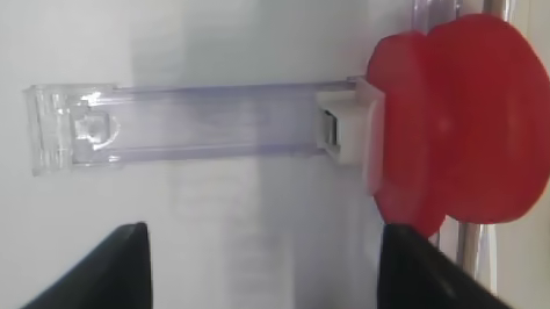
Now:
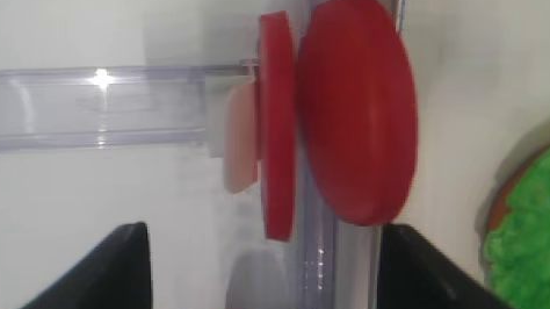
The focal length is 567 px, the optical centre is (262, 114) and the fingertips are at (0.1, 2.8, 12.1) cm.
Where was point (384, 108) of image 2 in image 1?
[524, 114]
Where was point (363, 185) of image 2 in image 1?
[500, 185]
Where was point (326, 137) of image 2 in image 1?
[458, 143]
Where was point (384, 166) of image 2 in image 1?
[525, 167]
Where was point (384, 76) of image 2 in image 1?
[525, 85]
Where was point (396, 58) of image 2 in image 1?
[535, 69]
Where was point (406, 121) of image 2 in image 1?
[547, 125]
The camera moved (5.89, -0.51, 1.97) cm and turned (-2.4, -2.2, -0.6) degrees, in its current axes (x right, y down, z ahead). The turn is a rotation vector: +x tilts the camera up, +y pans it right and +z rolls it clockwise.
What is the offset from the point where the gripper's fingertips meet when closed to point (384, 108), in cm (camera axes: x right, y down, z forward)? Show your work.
Same point in image 1: (524, 114)
Lens distortion: small
Without the rotation = (524, 114) rotated by (2.4, 2.2, 0.6) degrees = (551, 93)
Disparity in x = 551 − 384 = 167 px
Pixels from centre = 551 − 262 = 289 px
Depth = (focal length × move right − pixels from centre × move ahead) ÷ disparity = (567 × 5.89 − 289 × 1.97) ÷ 167 = (3339.63 − 569.33) ÷ 167 = 2770.3 ÷ 167 = 16.6 cm
Right of the camera = (x − centre x) × depth ÷ focal length = (384 − 262) × 16.6 ÷ 567 = 3.6 cm
Down from the camera = (y − centre y) × depth ÷ focal length = (108 − 114) × 16.6 ÷ 567 = -0.2 cm
Offset = (right, down, depth) − fingertips = (3.6, -0.2, 16.6) − (0.1, 2.8, 12.1) = (3.5, -3.0, 4.5) cm
Would closing now pinch that exact spot? no
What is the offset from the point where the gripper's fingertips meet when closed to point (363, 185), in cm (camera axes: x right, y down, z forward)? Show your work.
Same point in image 1: (500, 185)
Lens distortion: small
Without the rotation = (500, 185) rotated by (2.4, 2.2, 0.6) degrees = (524, 165)
Disparity in x = 524 − 363 = 161 px
Pixels from centre = 524 − 262 = 262 px
Depth = (focal length × move right − pixels from centre × move ahead) ÷ disparity = (567 × 5.89 − 262 × 1.97) ÷ 161 = (3339.63 − 516.14) ÷ 161 = 2823.49 ÷ 161 = 17.5 cm
Right of the camera = (x − centre x) × depth ÷ focal length = (363 − 262) × 17.5 ÷ 567 = 3.1 cm
Down from the camera = (y − centre y) × depth ÷ focal length = (185 − 114) × 17.5 ÷ 567 = 2.2 cm
Offset = (right, down, depth) − fingertips = (3.1, 2.2, 17.5) − (0.1, 2.8, 12.1) = (3.0, -0.6, 5.4) cm
Would closing now pinch that exact spot? no
